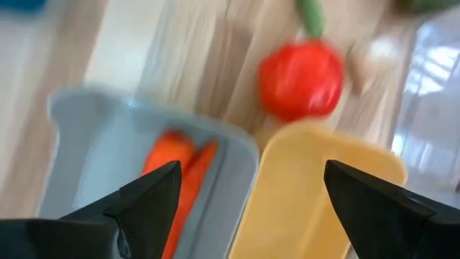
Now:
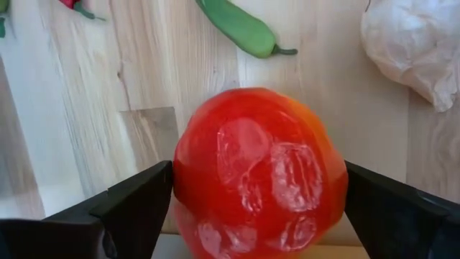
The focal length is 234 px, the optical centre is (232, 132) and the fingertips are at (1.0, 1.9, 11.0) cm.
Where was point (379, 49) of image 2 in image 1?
[362, 59]
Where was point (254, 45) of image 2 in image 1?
[314, 26]
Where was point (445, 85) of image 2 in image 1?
[370, 83]
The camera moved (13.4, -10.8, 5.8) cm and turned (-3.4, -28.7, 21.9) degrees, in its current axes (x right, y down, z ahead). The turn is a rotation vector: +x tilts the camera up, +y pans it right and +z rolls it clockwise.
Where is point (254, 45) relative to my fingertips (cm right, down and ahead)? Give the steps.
Same point in image 1: (314, 26)
Lens distortion: small
With the camera's turn undone = (314, 26) rotated by (3.4, 28.7, -21.9) degrees = (416, -90)
Shift in x = 416 - 254 = 162 px
Pixels from centre = 416 - 232 = 184 px
Depth = (focal length * move right - pixels from centre * move ahead) / shift = (234 * 13.4 - 184 * 5.8) / 162 = (3135.6 - 1067.2) / 162 = 2068.4 / 162 = 12.8 cm
Right of the camera = (x - centre x) * depth / focal length = (254 - 232) * 12.8 / 234 = 1.2 cm
Down from the camera = (y - centre y) * depth / focal length = (45 - 132) * 12.8 / 234 = -4.8 cm
From the fingertips = (right, down, depth) - fingertips = (1.2, -4.8, 12.8) - (1.0, 1.9, 11.0) = (0.2, -6.7, 1.8) cm
Is that point where the fingertips would close? no
